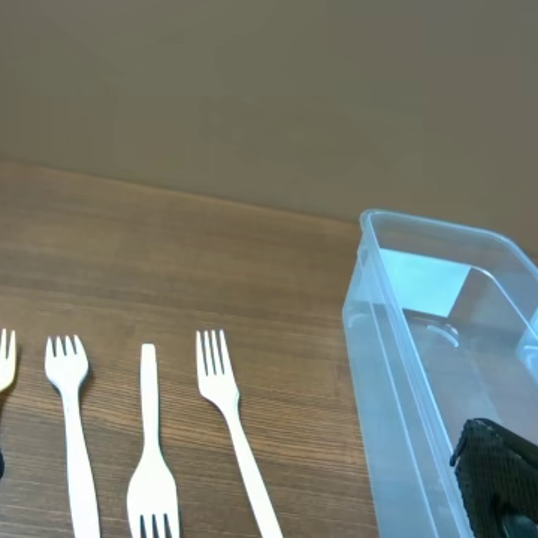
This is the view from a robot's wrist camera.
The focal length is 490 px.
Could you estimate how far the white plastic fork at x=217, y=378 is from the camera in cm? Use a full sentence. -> From the viewpoint of this photo, the white plastic fork at x=217, y=378 is 34.9 centimeters away.
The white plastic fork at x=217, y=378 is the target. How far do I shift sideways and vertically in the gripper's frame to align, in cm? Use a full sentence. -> The gripper should go 1.1 centimeters to the left and 15.2 centimeters down.
